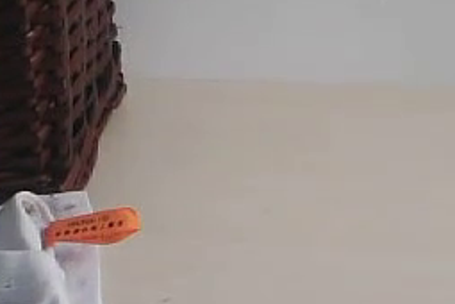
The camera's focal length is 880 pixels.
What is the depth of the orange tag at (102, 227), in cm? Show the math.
Real span ≈ 5.1 cm
Edge pixels: (42, 236), (139, 222)
Apparent span = √((139 - 42)² + (236 - 222)²) = 98 px
Depth = focal length · real span / apparent span = 880 · 5.1 / 98 = 45.8 cm
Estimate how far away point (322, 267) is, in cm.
49.0
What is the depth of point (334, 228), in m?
0.53
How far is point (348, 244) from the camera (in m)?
0.51
